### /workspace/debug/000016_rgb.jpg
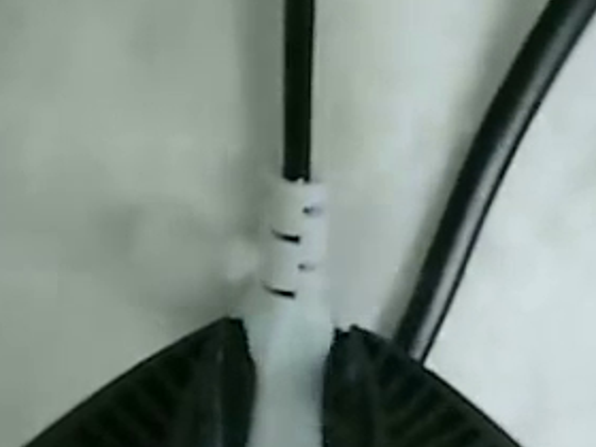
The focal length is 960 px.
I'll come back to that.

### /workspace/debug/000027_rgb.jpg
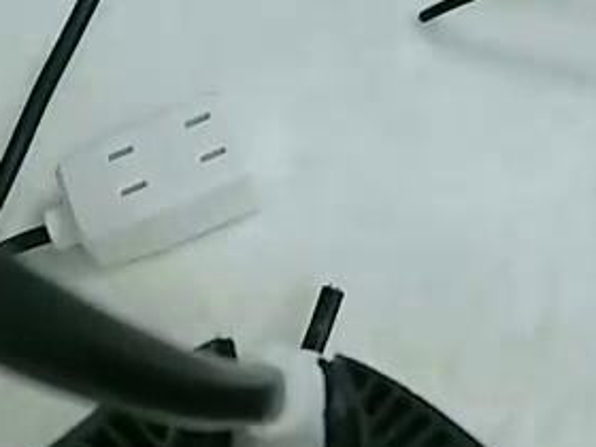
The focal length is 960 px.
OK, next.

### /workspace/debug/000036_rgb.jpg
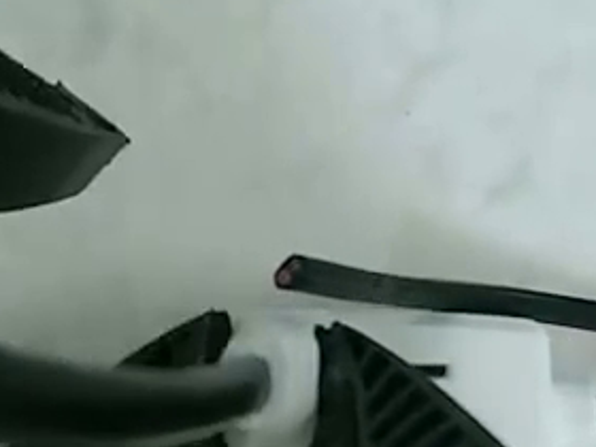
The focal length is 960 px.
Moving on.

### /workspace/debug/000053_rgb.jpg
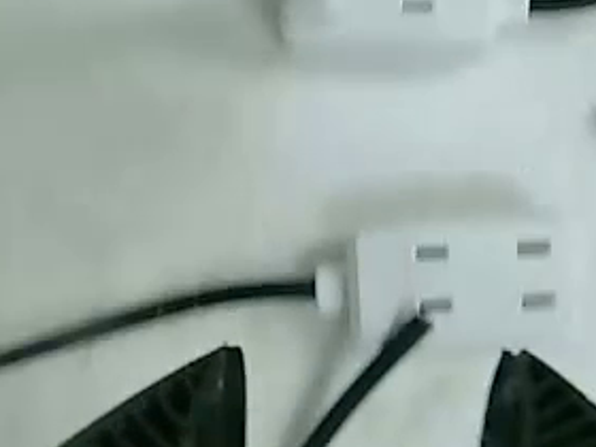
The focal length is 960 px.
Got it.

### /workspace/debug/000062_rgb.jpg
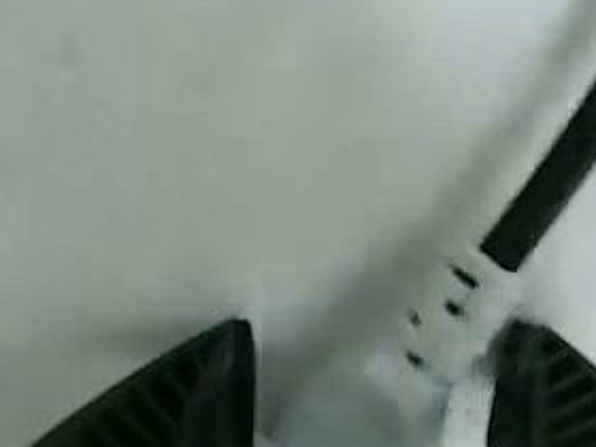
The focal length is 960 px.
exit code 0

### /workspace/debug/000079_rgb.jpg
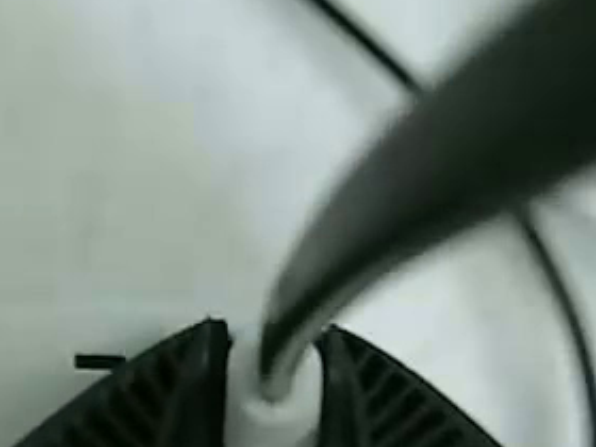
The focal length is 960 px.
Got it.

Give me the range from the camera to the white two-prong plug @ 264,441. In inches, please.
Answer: Its depth is about 5 inches.
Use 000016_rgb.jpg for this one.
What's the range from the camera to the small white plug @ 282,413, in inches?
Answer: Its depth is about 5 inches.
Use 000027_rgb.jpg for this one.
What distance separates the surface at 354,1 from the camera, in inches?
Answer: Roughly 11 inches from the viewpoint.
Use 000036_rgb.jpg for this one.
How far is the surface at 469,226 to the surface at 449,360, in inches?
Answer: Approximately 1 inch.
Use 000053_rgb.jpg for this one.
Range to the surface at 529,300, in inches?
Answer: The camera is 8 inches from the surface at 529,300.
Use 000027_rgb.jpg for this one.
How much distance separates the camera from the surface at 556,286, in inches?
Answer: I'd say 9 inches.
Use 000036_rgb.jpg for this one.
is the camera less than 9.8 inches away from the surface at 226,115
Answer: Yes
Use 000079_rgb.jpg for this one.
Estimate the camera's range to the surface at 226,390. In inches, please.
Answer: The depth is 5 inches.
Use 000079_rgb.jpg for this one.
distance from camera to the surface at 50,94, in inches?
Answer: About 6 inches from the camera.
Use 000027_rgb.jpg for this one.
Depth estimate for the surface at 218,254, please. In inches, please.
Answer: Depth: 10 inches.
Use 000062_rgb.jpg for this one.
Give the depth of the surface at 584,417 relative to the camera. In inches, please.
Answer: Roughly 4 inches from the viewpoint.
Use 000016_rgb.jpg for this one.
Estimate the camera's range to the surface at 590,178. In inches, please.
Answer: I'd estimate 4 inches.
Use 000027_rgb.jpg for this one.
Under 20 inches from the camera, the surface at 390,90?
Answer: Yes
